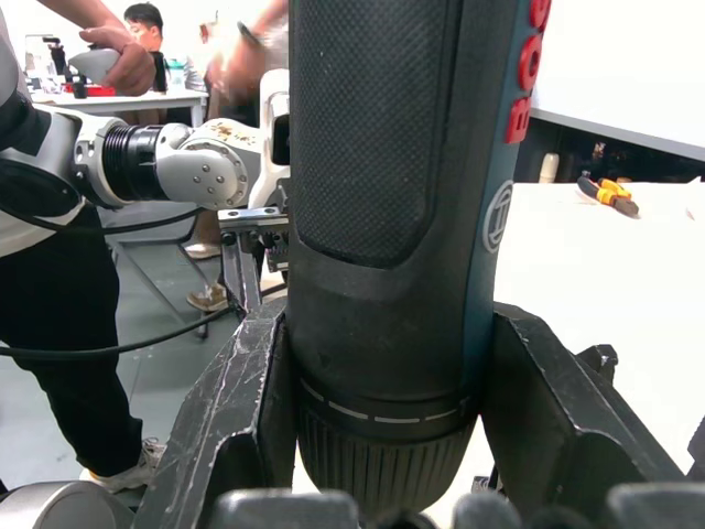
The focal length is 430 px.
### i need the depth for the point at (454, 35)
5.4 centimeters

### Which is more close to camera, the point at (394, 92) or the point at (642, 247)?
The point at (394, 92)

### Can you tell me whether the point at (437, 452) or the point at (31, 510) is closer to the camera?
The point at (437, 452)

